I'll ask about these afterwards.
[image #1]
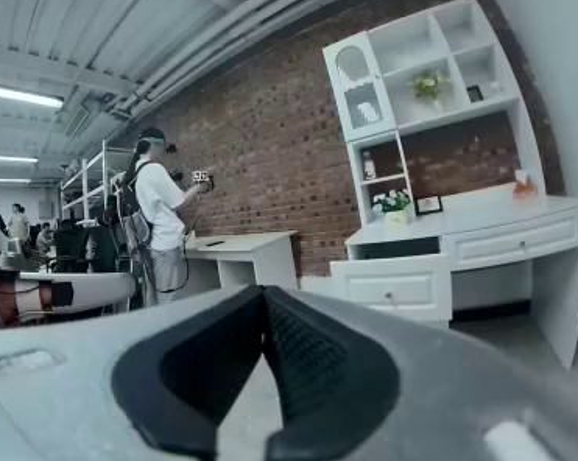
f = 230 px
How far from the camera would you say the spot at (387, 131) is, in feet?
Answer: 3.9
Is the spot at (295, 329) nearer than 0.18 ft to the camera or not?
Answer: No.
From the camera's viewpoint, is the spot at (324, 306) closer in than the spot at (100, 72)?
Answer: Yes.
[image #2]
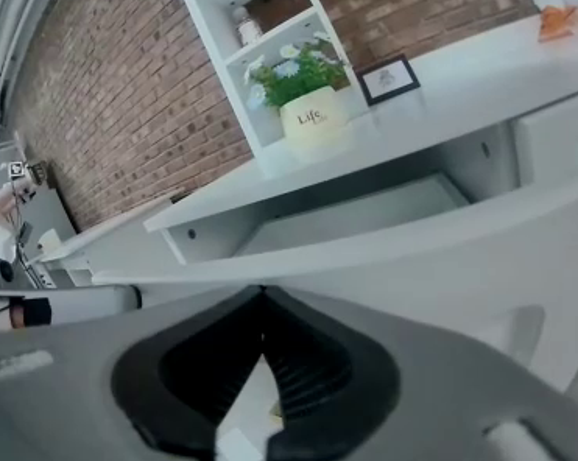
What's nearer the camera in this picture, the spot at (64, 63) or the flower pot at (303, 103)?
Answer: flower pot at (303, 103)
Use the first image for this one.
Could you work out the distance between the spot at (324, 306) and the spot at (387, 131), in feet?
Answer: 4.3
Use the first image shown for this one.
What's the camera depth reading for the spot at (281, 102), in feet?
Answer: 5.8
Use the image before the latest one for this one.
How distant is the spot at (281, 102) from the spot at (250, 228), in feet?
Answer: 3.8
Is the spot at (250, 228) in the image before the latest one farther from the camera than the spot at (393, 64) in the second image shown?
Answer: Yes.
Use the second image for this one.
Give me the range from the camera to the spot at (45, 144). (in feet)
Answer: 4.5
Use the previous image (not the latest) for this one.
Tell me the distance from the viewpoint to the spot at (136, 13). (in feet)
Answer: 4.3
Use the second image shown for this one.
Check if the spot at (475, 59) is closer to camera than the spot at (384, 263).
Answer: No.
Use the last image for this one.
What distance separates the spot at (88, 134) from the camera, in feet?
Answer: 3.7
